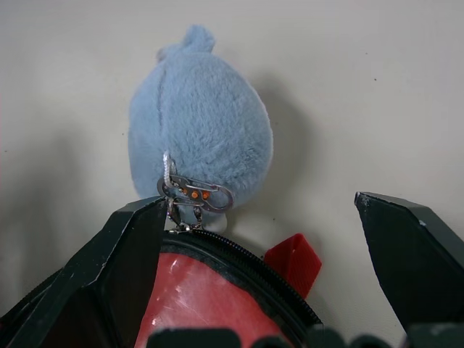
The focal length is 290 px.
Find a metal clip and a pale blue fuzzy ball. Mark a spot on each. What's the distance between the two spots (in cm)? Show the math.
Metal clip: pixel (195, 191), depth ≈ 11.8 cm
Pale blue fuzzy ball: pixel (199, 148), depth ≈ 11.5 cm
Difference across the image ≈ 1.8 cm
Depth difference = 11.8 − 11.5 = 0.3 cm
Distance = √(difference across the image² + depth difference²) = √(1.8² + 0.3²) = 1.8 cm
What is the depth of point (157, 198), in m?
0.094
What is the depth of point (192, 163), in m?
0.116
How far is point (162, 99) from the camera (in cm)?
12.3
